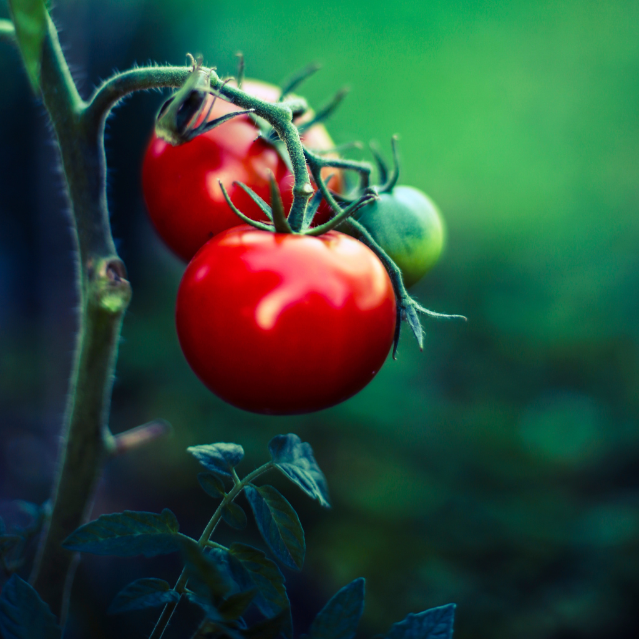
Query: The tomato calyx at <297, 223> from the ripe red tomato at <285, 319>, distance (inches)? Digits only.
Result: 1.3
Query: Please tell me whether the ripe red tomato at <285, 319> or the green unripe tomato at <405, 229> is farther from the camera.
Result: green unripe tomato
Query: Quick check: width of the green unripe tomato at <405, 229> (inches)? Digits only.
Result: 1.2
